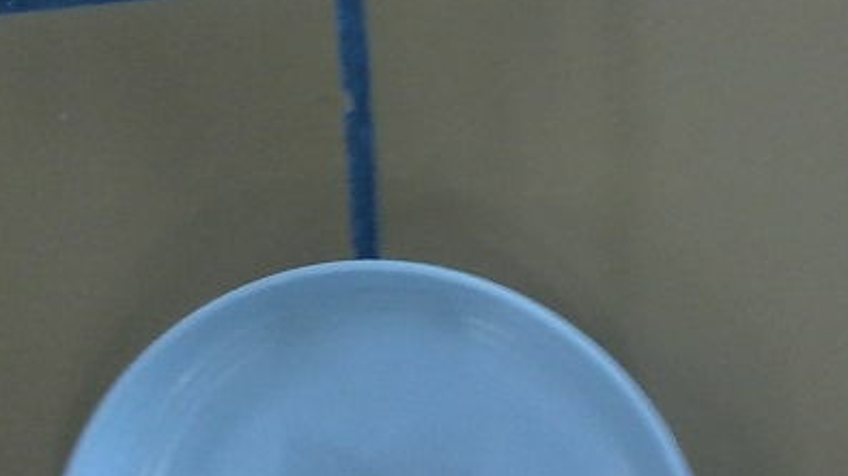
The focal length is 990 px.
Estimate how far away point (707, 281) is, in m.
0.306
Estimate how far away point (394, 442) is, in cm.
31.1
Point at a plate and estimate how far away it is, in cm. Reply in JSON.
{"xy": [414, 386], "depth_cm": 31.0}
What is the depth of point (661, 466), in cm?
28.6
